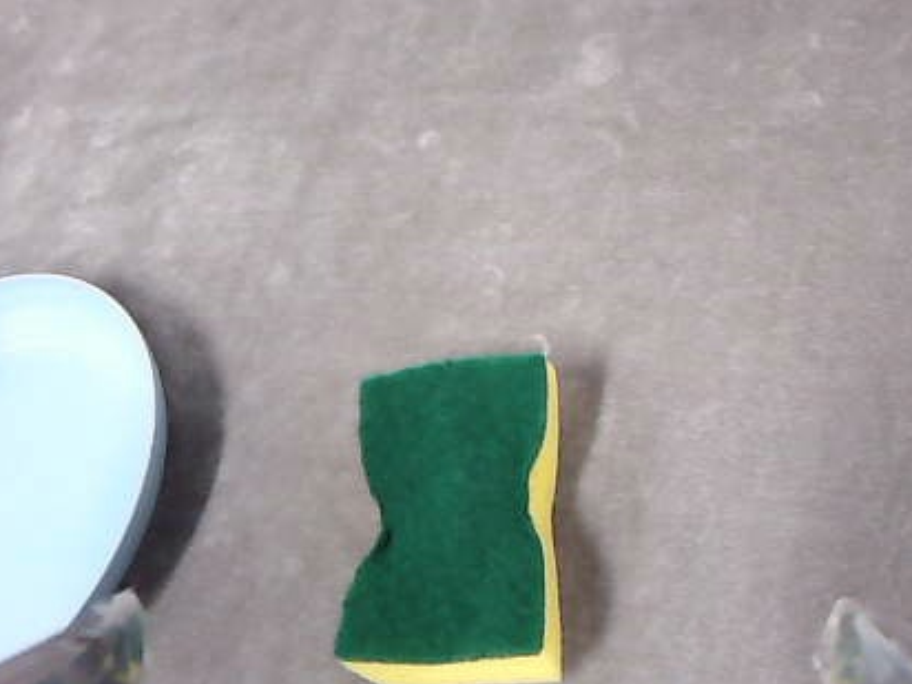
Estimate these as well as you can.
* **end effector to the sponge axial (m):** 0.160
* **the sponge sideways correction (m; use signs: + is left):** 0.013
